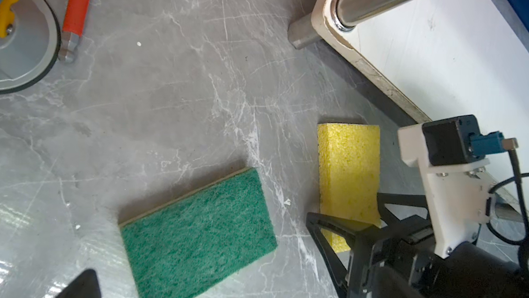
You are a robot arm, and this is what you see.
The width of the green sponge seen at 202,236 is 0.068 m.
The span of the green sponge seen at 202,236 along its longest direction is 0.110 m.
The camera is separated from the green sponge seen at 202,236 by 0.225 m.
